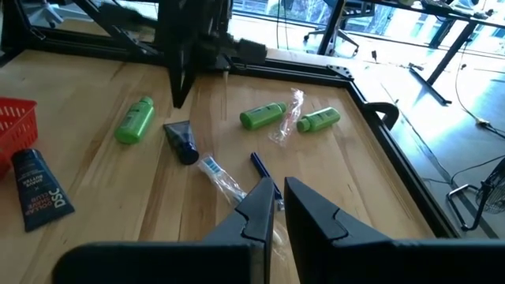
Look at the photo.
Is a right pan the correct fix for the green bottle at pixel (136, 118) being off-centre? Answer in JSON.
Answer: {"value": "no"}
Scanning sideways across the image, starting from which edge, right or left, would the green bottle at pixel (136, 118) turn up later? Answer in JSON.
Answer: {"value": "right"}
